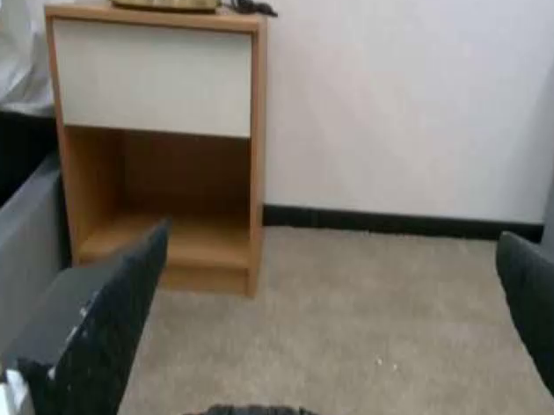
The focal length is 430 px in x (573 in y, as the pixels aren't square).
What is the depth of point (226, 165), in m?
1.184
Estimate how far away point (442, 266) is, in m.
1.148
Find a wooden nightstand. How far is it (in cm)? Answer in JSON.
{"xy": [159, 91], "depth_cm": 82.0}
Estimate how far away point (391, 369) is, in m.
0.822
